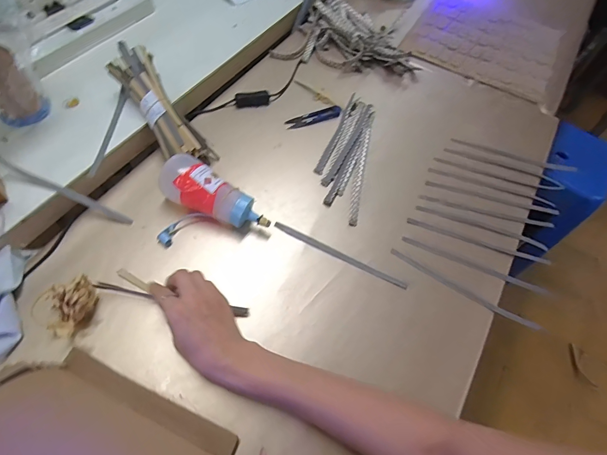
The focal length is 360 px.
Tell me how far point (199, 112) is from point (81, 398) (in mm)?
458

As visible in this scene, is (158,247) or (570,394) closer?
(158,247)

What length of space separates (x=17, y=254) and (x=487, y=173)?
2.256ft

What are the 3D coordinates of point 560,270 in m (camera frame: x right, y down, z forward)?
(0.973, 0.165, 1.483)

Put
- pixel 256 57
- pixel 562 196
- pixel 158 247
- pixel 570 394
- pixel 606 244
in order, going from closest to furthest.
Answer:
pixel 158 247
pixel 256 57
pixel 562 196
pixel 570 394
pixel 606 244

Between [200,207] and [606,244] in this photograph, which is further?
[606,244]

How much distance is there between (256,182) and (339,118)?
19.8 centimetres

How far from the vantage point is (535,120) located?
685mm

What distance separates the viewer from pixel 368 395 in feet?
1.167

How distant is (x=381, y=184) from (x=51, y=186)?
0.468m

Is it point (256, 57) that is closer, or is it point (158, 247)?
point (158, 247)

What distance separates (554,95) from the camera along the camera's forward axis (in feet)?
2.412

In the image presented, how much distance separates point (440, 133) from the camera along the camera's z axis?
2.088 ft

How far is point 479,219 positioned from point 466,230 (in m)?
0.031

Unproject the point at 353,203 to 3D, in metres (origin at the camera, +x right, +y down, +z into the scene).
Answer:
(0.071, -0.035, 0.535)

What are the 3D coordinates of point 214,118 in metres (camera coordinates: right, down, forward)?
(-0.152, -0.186, 0.594)

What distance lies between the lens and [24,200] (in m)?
0.436

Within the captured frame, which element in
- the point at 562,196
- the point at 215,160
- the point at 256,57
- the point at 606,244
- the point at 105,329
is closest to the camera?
the point at 105,329

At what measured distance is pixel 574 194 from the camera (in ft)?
3.243

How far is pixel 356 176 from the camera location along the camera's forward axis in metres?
0.556

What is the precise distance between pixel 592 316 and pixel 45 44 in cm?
181.3

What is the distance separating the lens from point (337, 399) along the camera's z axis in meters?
0.356

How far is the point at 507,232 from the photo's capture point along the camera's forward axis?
21.46 inches
